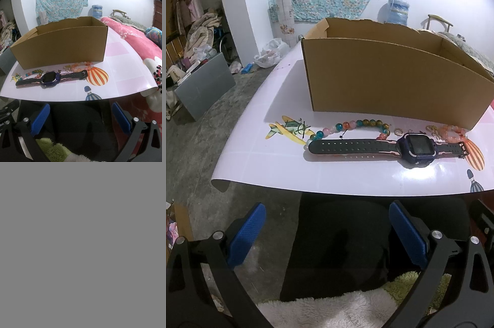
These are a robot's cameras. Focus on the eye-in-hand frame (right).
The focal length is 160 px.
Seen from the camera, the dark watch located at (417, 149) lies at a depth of 6.4 inches.
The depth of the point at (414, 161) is 6.3 inches.
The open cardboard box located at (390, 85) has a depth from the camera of 6.4 inches.
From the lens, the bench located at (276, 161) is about 7.1 inches away.
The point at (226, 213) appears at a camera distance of 23.4 inches.
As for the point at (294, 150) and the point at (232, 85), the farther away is the point at (232, 85).
